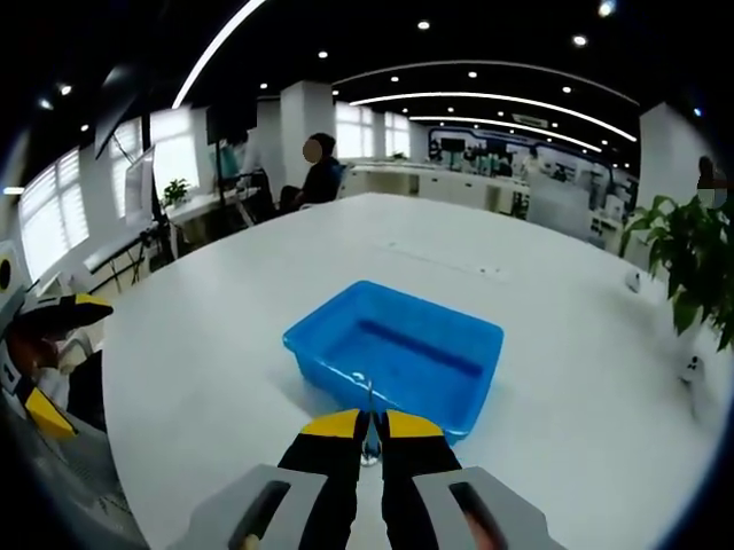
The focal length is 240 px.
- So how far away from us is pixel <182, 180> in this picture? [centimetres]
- 209.7 centimetres.
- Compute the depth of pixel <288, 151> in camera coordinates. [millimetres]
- 3253 millimetres.
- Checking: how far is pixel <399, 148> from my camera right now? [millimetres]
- 5310 millimetres.
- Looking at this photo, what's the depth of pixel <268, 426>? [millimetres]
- 176 millimetres.
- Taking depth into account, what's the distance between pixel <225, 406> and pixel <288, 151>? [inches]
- 159.1 inches.
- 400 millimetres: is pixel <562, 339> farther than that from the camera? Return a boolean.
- False
